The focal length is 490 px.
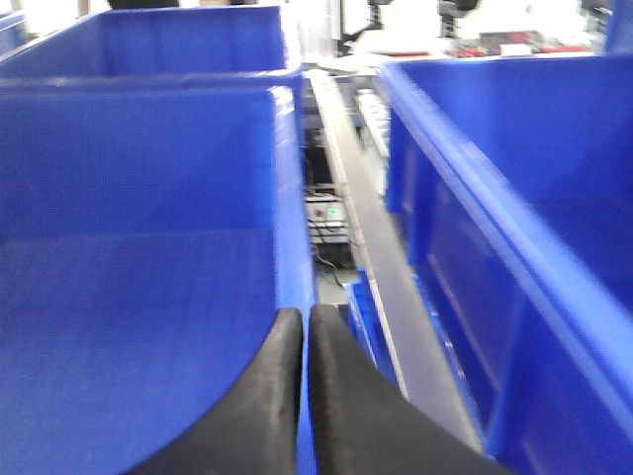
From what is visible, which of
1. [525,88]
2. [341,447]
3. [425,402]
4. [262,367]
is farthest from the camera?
[525,88]

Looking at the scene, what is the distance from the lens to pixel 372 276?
435 millimetres

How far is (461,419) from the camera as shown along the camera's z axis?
1.012ft

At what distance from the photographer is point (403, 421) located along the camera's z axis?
0.071 m

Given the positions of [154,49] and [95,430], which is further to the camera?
[154,49]

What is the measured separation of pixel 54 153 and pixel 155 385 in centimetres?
25.4

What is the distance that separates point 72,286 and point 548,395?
0.396m

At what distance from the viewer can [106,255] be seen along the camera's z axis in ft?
1.612

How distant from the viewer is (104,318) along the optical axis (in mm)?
415

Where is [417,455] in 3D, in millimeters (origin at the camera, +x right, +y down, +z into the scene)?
(14, 30, 62)

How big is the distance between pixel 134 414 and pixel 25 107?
293 millimetres

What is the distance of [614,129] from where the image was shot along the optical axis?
1.779ft

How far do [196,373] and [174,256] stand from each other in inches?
6.21

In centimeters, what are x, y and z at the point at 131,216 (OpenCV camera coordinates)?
(-18.3, 0.1, 51.1)

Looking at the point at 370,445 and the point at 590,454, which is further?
the point at 590,454

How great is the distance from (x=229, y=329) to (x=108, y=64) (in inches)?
24.50

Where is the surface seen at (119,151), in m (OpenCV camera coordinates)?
(-0.181, -0.061, 0.474)

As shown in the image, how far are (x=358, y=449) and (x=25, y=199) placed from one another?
518mm

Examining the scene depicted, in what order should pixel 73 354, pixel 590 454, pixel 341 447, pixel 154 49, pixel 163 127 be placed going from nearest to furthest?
pixel 341 447 < pixel 590 454 < pixel 73 354 < pixel 163 127 < pixel 154 49

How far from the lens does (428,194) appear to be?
402 millimetres

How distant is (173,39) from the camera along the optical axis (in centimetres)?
83.3

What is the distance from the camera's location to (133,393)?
1.135ft

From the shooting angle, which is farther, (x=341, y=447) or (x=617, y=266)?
(x=617, y=266)
